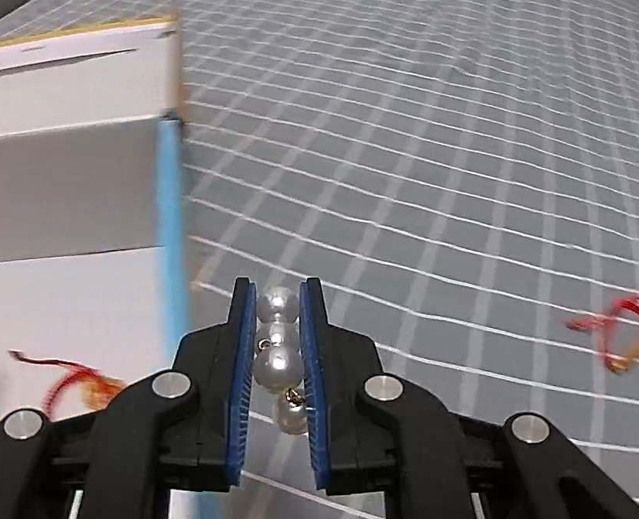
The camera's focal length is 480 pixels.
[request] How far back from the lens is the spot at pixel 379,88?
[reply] around 55.6 cm
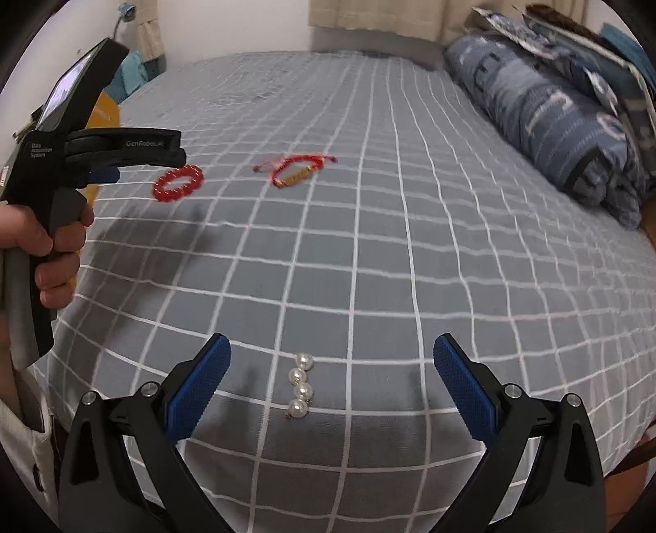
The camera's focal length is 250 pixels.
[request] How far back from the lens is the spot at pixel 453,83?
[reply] around 70.4 cm
